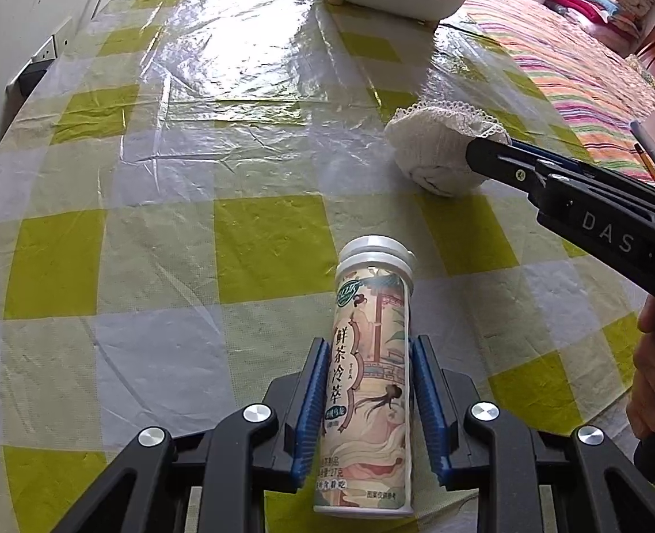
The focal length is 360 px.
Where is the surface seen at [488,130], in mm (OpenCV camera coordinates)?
(87, -76, 170)

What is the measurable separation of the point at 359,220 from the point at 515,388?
0.120 m

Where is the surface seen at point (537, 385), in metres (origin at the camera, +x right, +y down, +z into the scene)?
(0.109, 0.064, 0.155)

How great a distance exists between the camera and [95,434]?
0.343ft

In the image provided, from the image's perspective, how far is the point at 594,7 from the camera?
1.394 m

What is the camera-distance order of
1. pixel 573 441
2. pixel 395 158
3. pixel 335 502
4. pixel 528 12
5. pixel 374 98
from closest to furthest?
pixel 573 441 → pixel 335 502 → pixel 395 158 → pixel 374 98 → pixel 528 12

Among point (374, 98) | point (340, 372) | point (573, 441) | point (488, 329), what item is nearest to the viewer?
point (573, 441)

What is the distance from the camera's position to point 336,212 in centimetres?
18.2

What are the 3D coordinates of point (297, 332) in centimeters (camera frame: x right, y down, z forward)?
(-1.3, 2.8, 14.6)

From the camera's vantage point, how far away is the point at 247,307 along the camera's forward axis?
146mm

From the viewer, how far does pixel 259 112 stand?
0.210m

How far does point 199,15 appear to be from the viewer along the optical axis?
0.892 ft

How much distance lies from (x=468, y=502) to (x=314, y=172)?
18.4 centimetres

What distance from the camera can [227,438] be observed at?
7.1cm

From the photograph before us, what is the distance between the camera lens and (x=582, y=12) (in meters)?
1.497

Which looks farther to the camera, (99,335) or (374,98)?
(374,98)

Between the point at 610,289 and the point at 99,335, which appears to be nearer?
the point at 99,335

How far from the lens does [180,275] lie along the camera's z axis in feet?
0.480

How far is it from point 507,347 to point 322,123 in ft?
0.575

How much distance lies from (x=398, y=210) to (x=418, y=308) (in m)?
0.060

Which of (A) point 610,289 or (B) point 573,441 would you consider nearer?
(B) point 573,441

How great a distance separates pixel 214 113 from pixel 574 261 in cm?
26.8

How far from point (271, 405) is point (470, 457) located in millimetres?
51
